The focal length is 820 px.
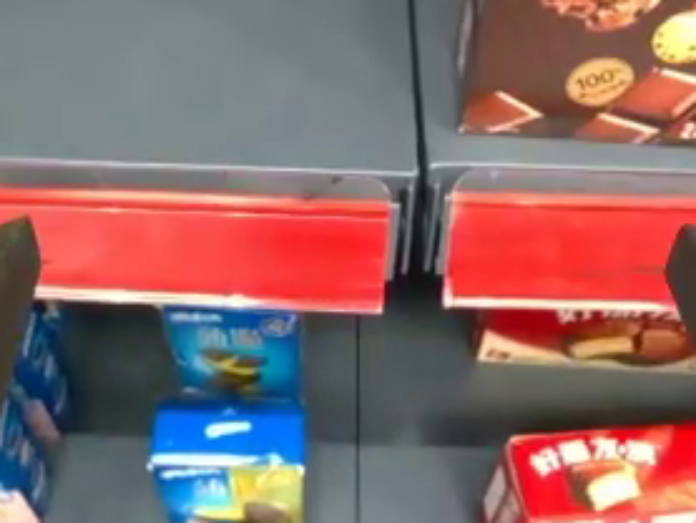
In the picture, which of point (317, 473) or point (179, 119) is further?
point (317, 473)

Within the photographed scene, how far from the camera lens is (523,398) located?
0.664 metres

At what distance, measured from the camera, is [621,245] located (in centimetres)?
27.9

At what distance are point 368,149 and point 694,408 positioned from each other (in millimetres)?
479

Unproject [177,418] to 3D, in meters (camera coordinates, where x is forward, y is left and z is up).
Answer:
(0.515, 0.108, -0.100)

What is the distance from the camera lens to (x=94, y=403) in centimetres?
62.8

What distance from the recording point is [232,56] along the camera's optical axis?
1.038 ft

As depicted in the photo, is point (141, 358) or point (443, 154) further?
point (141, 358)

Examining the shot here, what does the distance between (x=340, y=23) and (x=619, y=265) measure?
14.5 centimetres

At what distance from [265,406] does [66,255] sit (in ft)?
0.857

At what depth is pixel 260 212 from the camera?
279 millimetres

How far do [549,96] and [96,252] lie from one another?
0.162 m

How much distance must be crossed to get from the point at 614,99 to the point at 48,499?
1.597 feet

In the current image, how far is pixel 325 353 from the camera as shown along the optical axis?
68.6 cm

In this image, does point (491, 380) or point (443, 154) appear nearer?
point (443, 154)

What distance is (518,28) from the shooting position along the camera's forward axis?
0.248 metres

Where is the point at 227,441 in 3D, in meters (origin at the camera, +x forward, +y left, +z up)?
(0.510, 0.075, -0.113)

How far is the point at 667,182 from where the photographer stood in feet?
0.906

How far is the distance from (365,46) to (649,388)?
460mm

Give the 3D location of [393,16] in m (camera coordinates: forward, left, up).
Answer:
(0.337, -0.019, 0.100)

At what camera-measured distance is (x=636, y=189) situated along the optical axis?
10.92 inches
